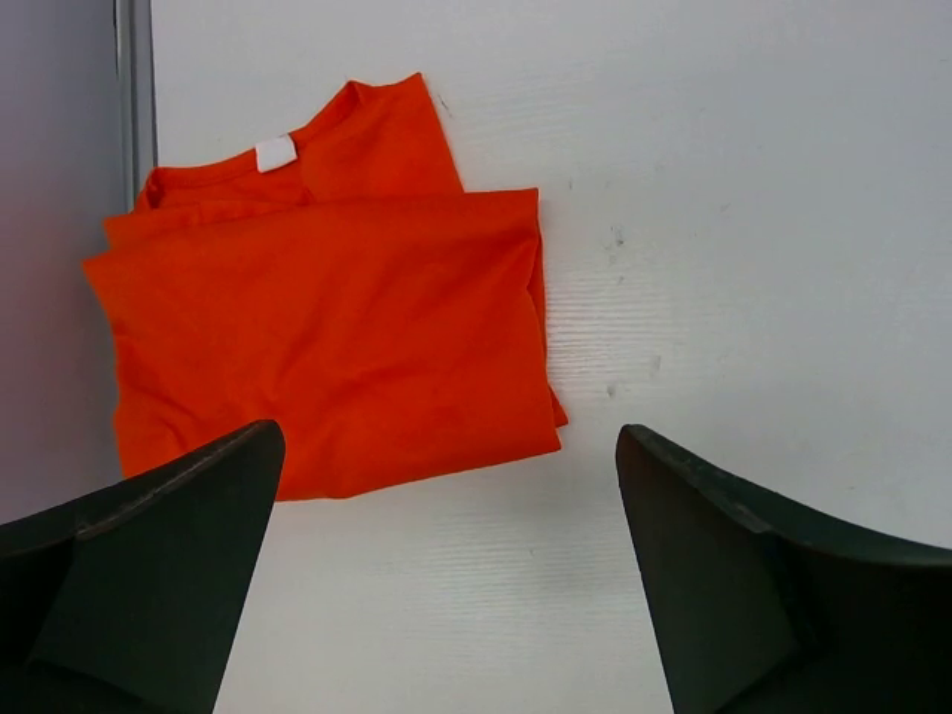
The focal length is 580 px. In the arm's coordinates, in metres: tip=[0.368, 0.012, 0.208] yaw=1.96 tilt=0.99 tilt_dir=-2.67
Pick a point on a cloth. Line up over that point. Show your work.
Cloth: at (338, 296)
Going straight down, the gripper lands at: (498, 428)
Error right in the image ≈ -0.089 m
Error up in the image ≈ 0.072 m
Image right, in the arm's axes = (cos(yaw), sin(yaw)) = (cos(1.96), sin(1.96)) = (-0.379, 0.925)
Image up, in the arm's axes = (-sin(yaw), cos(yaw)) = (-0.925, -0.379)
Move = error right × image right + error up × image up = -0.089 × (-0.379, 0.925) + 0.072 × (-0.925, -0.379) = (-0.033, -0.110) m
Target = tip + move = (0.368, 0.012) + (-0.033, -0.110) = (0.335, -0.098) m
Length of the move = √((-0.033)² + (-0.110)²) = 0.115 m
Lined up to begin with (within 0.02 m)? 0.115 ≥ 0.02, so no
